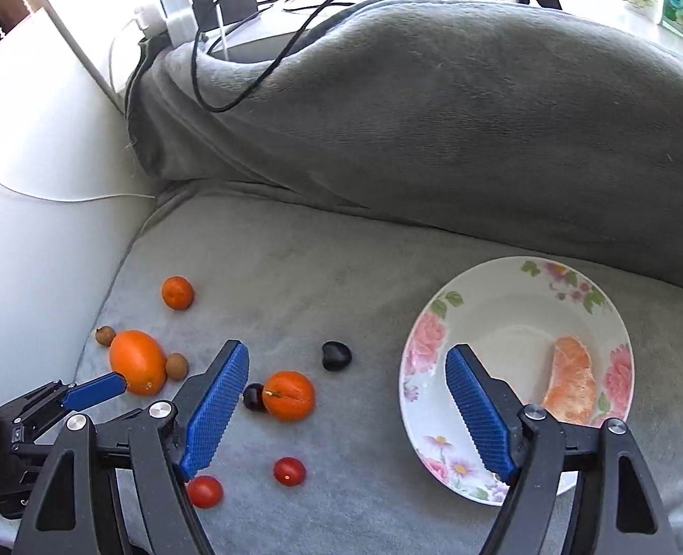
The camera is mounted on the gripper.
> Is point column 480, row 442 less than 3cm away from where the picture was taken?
no
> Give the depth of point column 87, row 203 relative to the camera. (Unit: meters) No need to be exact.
0.33m
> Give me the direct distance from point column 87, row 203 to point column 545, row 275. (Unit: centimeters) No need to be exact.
55cm
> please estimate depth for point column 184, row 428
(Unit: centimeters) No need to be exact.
7cm
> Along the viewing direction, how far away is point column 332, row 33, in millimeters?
142mm
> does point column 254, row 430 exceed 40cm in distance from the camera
no
